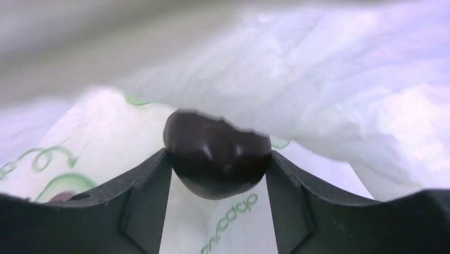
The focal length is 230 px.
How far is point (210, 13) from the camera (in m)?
0.237
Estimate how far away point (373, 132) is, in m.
0.213
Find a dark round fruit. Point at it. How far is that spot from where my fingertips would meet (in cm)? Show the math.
Where the fingertips would meet: pixel (218, 154), depth ~ 14.9 cm
Dark round fruit: pixel (219, 155), depth ~ 11.9 cm
Ahead = object depth - fingertip depth = 11.9 - 14.9 = -3.0 cm
Right of the fingertips ~ 0.1 cm
Down from the fingertips ~ -0.3 cm
Total distance = sqrt(ahead**2 + right**2 + down**2) = sqrt((-3.0)**2 + 0.1**2 + (-0.3)**2) = 3.0 cm
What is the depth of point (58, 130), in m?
0.201
